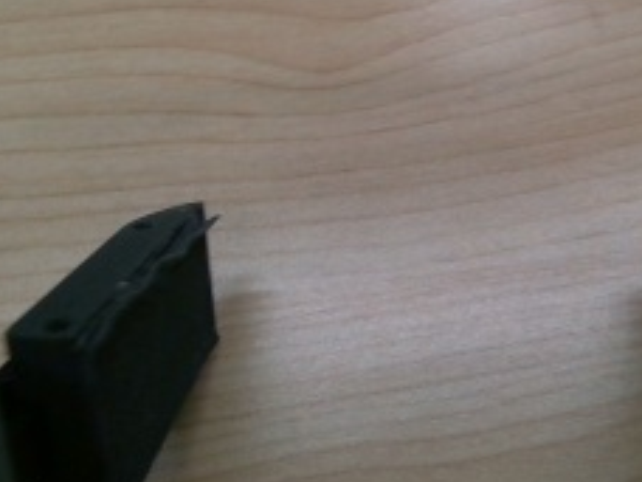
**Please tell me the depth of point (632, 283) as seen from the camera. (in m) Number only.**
0.103

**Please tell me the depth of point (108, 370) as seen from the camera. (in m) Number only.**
0.067

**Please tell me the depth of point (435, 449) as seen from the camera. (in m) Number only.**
0.096

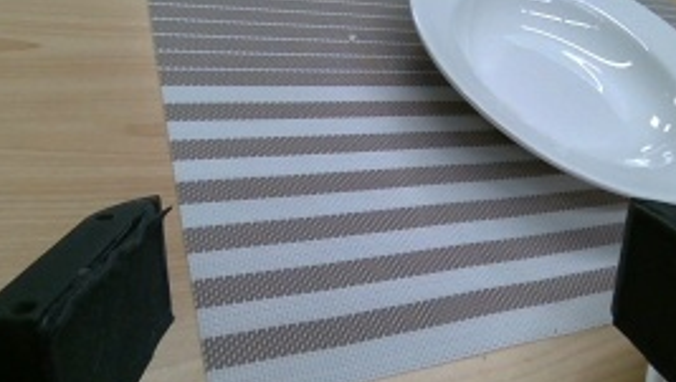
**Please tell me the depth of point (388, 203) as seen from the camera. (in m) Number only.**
0.249

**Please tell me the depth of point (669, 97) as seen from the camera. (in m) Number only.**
0.334

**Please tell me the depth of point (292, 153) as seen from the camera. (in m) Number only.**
0.252

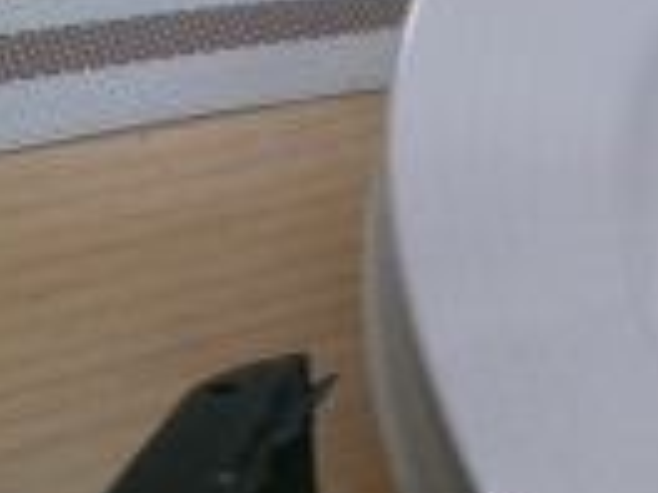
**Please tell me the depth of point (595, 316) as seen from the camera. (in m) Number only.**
0.111

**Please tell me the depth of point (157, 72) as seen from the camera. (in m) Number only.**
0.197

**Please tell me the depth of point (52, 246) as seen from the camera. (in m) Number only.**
0.172

